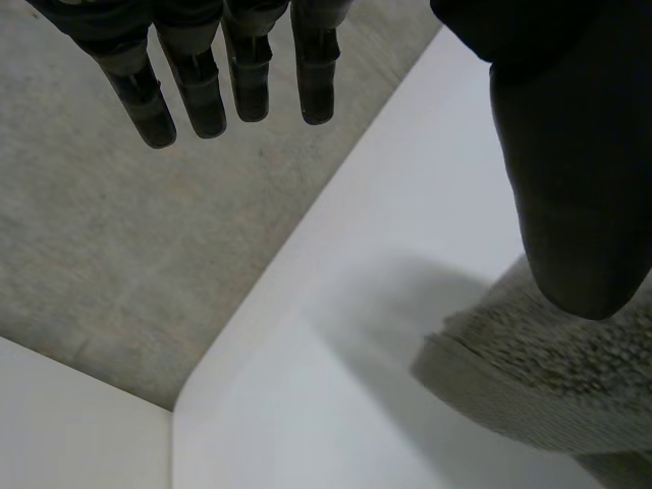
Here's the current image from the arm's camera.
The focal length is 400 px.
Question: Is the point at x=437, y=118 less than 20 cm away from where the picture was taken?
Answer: no

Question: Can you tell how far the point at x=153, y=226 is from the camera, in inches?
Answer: approx. 19.9 in

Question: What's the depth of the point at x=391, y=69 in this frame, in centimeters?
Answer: approx. 57.6 cm

